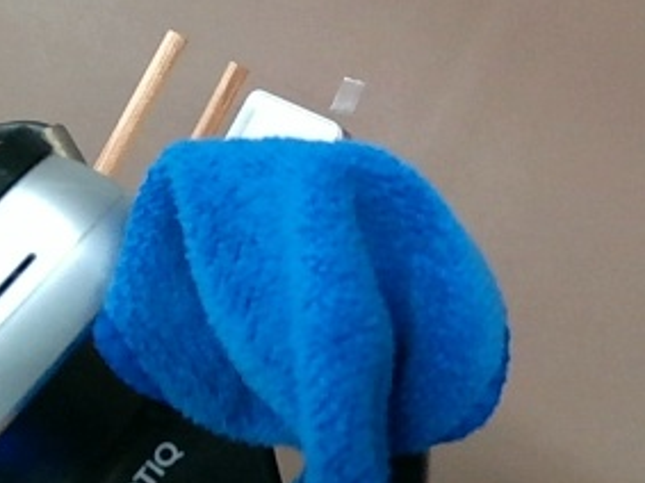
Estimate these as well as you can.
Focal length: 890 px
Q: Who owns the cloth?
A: Can't tell from the photo.
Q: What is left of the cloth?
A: a rounded silver object
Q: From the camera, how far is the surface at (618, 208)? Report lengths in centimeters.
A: 55.6
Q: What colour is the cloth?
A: The cloth is bright blue.
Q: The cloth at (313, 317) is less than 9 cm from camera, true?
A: No
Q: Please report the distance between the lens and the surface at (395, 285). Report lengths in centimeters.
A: 13.2
